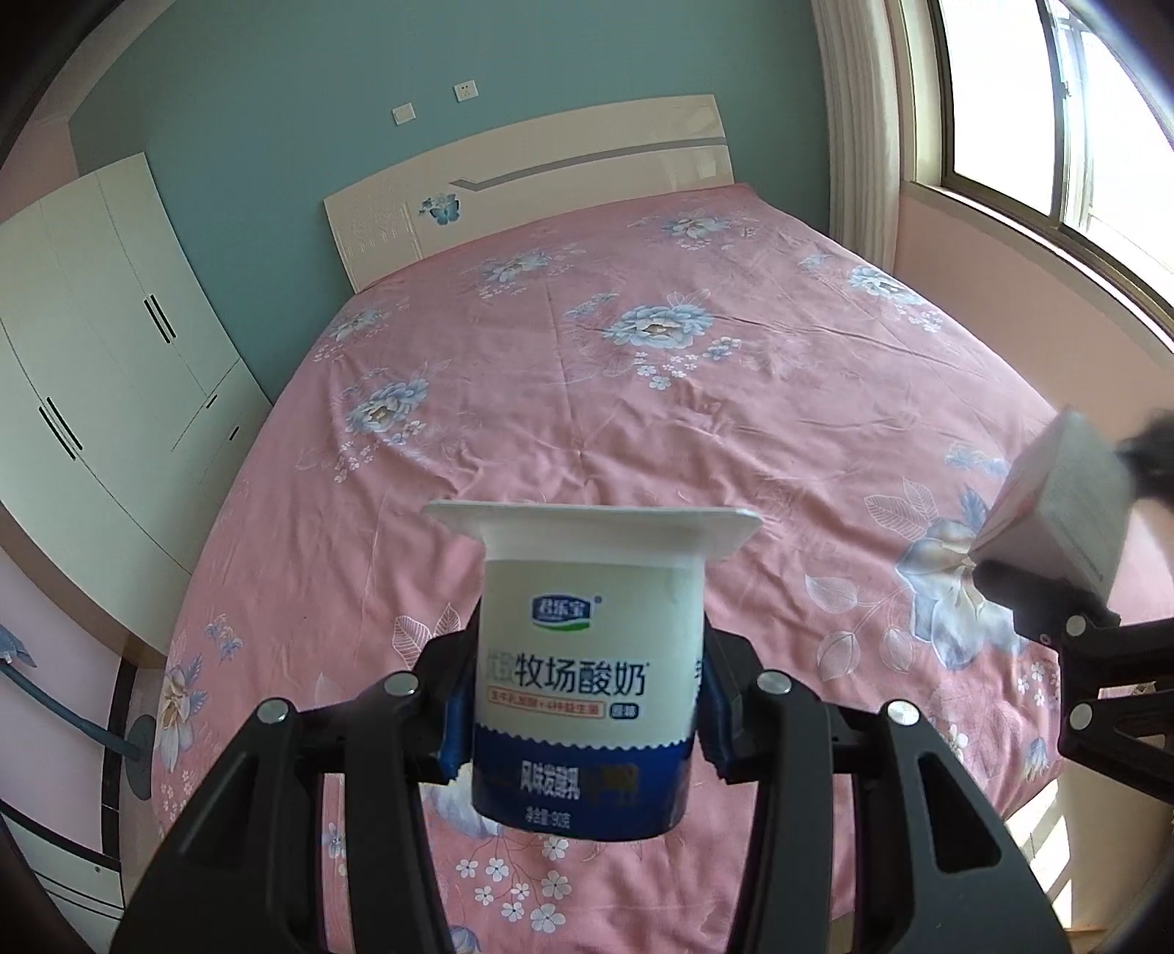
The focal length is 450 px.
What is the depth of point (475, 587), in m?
0.54
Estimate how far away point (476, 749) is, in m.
0.07
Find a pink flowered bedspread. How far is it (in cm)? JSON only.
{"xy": [682, 349], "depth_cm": 80.1}
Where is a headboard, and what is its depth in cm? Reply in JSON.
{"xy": [507, 177], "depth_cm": 154.2}
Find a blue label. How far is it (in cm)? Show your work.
Pixel: (556, 610)
Endpoints: (531, 610), (590, 615)
Size in the image = √((590 − 531)² + (615 − 610)²) = 59 px
Actual size ≈ 1.0 cm
Distance = focal length × actual size ÷ size in the image = 450 × 1.0 ÷ 59 = 7.6 cm
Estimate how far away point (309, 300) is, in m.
1.80
